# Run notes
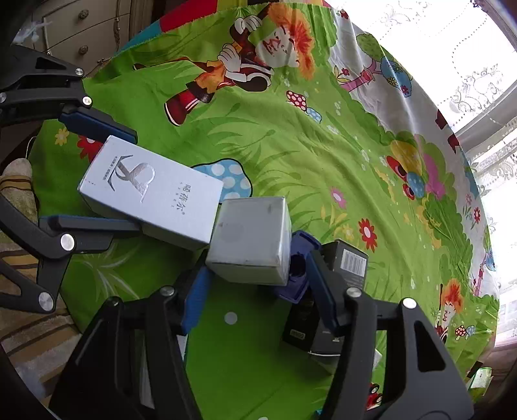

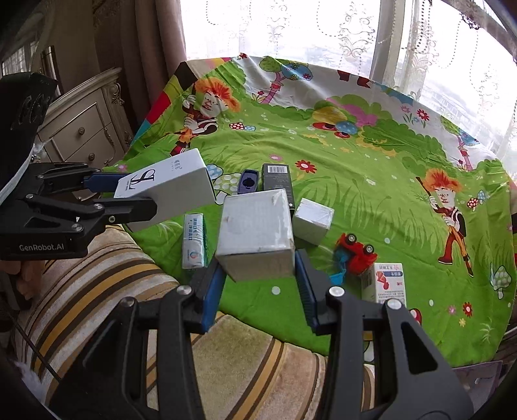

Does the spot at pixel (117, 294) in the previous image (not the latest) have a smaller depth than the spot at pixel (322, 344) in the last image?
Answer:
yes
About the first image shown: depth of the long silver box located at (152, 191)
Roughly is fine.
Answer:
about 0.10 m
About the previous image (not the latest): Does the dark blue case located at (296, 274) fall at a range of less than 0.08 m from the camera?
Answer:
no
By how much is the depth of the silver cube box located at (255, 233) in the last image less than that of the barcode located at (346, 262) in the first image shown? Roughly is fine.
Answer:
0.03 m
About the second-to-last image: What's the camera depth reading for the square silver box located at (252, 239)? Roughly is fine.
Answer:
about 0.10 m
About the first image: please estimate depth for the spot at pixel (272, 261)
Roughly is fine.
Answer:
about 0.09 m
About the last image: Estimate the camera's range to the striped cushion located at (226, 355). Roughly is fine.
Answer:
about 0.12 m
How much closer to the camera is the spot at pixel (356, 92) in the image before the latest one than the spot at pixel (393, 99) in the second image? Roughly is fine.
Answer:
0.13 m
